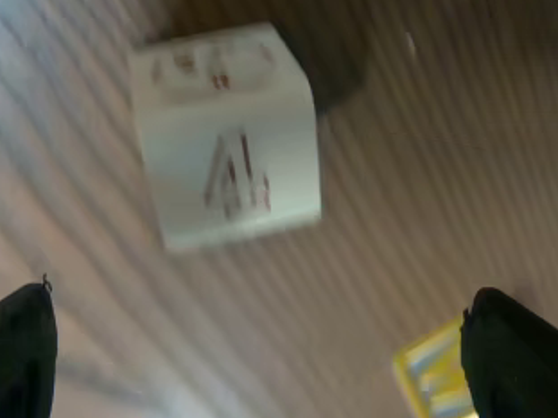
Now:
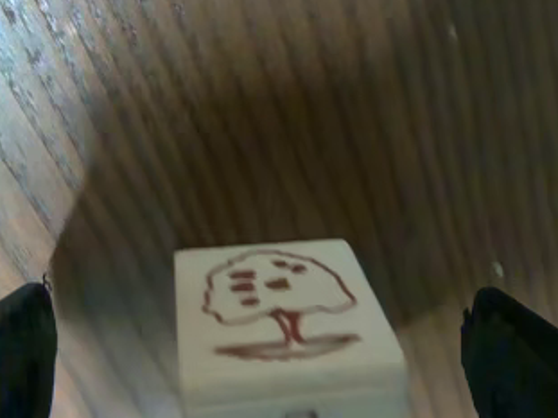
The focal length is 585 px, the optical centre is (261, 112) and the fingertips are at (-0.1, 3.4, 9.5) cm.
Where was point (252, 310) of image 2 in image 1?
[191, 76]
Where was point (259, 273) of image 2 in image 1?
[195, 51]
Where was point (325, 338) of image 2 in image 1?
[249, 84]
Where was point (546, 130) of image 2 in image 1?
out of view
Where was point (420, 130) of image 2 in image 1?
out of view
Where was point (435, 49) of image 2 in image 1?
out of view
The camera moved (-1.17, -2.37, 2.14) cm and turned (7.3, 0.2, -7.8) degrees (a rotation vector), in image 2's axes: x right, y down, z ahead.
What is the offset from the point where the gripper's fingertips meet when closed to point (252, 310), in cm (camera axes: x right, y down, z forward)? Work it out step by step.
Match in image 1: (191, 76)
Lens distortion: small
Corrected for the turn = (191, 76) rotated by (-7.3, -0.2, 7.8) degrees = (189, 141)
Parallax in y = 141 − 310 = -169 px
Pixels from centre = 141 − 112 = 29 px
Depth = (focal length × move down − pixels from centre × move ahead) ÷ parallax = (585 × (-2.37) − 29 × 2.14) ÷ (-169) = (-1386.45 − 62.06) ÷ (-169) = -1448.51 ÷ (-169) = 8.6 cm
Right of the camera = (x − centre x) × depth ÷ focal length = (252 − 261) × 8.6 ÷ 585 = -0.1 cm
Down from the camera = (y − centre y) × depth ÷ focal length = (310 − 112) × 8.6 ÷ 585 = 2.9 cm
Offset = (right, down, depth) − fingertips = (-0.1, 2.9, 8.6) − (-0.1, 3.4, 9.5) = (0.0, -0.5, -0.9) cm
Between the fingers? yes
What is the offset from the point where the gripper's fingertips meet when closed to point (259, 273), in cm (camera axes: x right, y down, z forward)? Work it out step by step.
Match in image 1: (195, 51)
Lens distortion: small
Corrected for the turn = (195, 51) rotated by (-7.3, -0.2, 7.8) degrees = (197, 117)
Parallax in y = 117 − 273 = -156 px
Pixels from centre = 117 − 112 = 5 px
Depth = (focal length × move down − pixels from centre × move ahead) ÷ parallax = (585 × (-2.37) − 5 × 2.14) ÷ (-156) = (-1386.45 − 10.7) ÷ (-156) = -1397.15 ÷ (-156) = 9.0 cm
Right of the camera = (x − centre x) × depth ÷ focal length = (259 − 261) × 9.0 ÷ 585 = 0.0 cm
Down from the camera = (y − centre y) × depth ÷ focal length = (273 − 112) × 9.0 ÷ 585 = 2.5 cm
Offset = (right, down, depth) − fingertips = (0.0, 2.5, 9.0) − (-0.1, 3.4, 9.5) = (0.1, -0.9, -0.5) cm
Between the fingers? maybe
